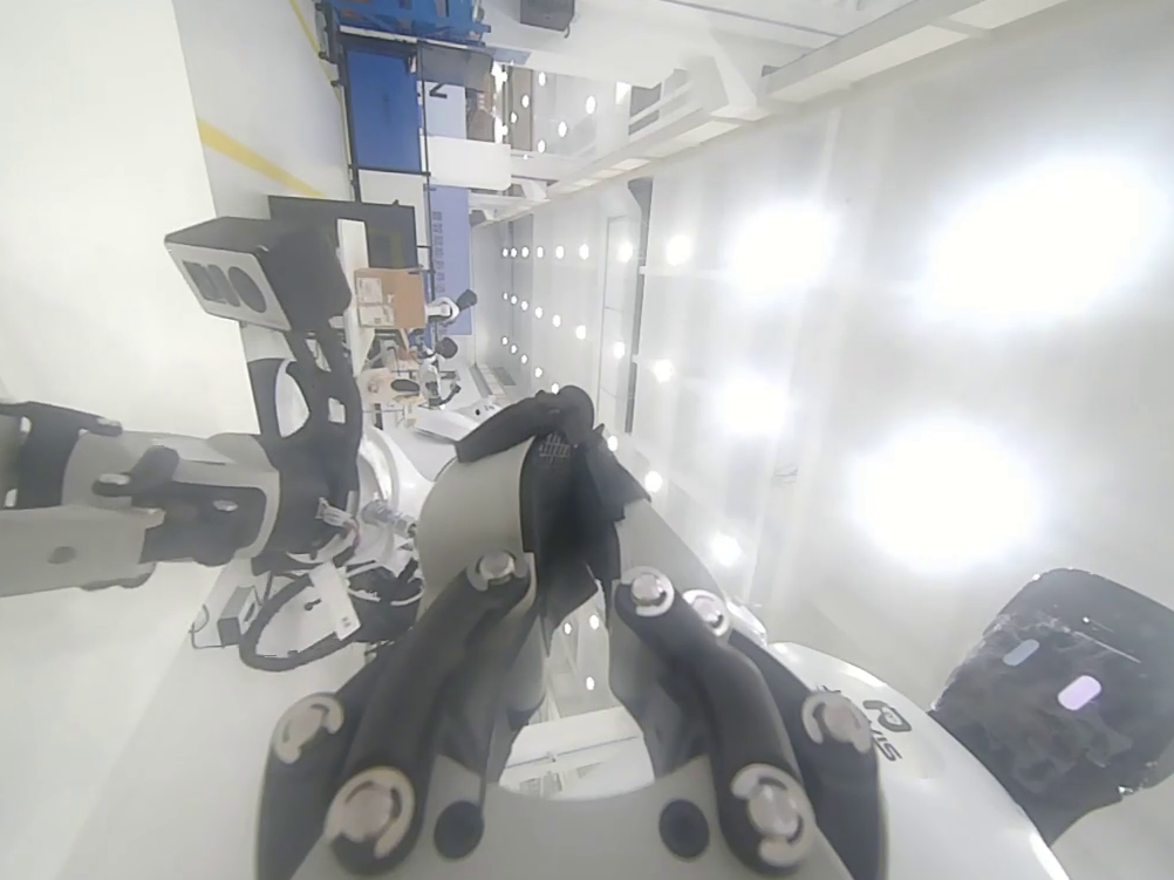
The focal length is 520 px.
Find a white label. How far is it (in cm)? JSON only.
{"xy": [329, 587], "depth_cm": 24.6}
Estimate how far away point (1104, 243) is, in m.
3.06
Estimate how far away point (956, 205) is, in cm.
367.9
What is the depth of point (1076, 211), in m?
3.17
